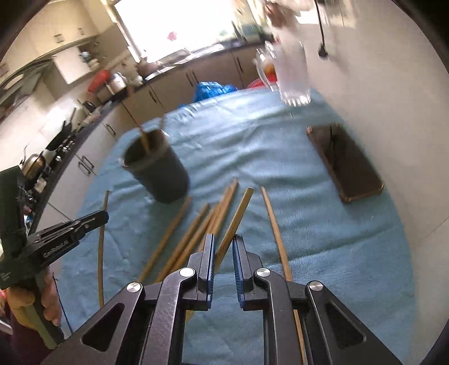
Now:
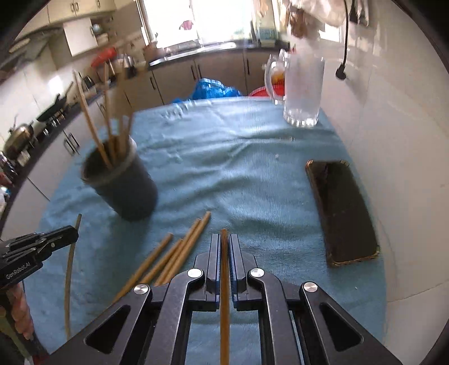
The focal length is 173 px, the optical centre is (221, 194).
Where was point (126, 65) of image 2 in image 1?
[123, 84]
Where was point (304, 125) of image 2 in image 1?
[300, 104]
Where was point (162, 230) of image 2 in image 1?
[199, 202]
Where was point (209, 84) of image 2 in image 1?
[208, 87]
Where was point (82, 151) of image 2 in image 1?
[103, 164]
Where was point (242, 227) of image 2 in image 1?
[265, 185]
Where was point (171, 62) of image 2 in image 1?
[166, 73]
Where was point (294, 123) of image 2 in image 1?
[291, 103]
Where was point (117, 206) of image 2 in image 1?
[155, 191]
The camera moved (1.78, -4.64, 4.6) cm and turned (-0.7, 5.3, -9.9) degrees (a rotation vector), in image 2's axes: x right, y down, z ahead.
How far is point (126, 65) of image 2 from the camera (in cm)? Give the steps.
Match in image 1: (123, 84)
Lens distortion: too large to triangulate
Estimated depth ≈ 108.4 cm
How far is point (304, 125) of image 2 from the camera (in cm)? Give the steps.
Match in image 1: (300, 104)
Lens distortion: too large to triangulate
Estimated depth ≈ 31.1 cm
